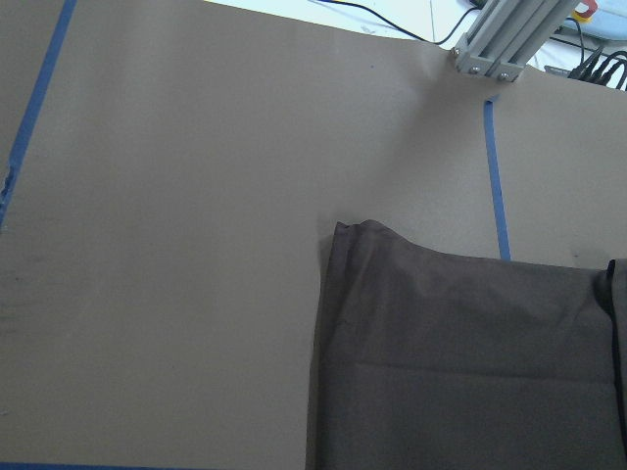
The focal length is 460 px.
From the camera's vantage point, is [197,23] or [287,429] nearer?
[287,429]

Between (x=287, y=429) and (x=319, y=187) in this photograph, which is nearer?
(x=287, y=429)

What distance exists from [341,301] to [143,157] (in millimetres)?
192

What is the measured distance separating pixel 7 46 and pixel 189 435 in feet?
1.118

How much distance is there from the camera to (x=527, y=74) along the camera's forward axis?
492 millimetres

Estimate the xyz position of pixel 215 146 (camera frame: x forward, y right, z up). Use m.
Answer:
(0.378, -0.082, 0.076)

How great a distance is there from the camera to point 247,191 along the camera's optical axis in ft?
1.211

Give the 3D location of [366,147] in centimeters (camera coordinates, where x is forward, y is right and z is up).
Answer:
(41.1, 4.8, 8.2)

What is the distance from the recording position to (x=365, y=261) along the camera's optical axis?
0.367m

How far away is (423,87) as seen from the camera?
0.453 m

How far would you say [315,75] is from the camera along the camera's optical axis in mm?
429

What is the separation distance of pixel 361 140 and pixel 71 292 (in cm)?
26.4

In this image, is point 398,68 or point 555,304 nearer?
point 555,304

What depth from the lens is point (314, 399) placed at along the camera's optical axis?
0.320m

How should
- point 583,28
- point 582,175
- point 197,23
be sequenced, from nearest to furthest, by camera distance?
point 197,23 → point 582,175 → point 583,28

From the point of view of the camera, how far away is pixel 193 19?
422 mm

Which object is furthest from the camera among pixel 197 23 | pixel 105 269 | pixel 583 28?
pixel 583 28

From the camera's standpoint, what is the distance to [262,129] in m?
0.394

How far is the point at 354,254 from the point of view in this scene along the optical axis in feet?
1.206

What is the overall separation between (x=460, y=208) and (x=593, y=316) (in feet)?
0.480

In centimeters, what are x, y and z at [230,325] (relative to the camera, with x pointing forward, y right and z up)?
(32.6, -6.0, -6.3)

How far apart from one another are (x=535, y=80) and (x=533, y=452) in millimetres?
372

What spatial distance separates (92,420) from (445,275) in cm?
27.8
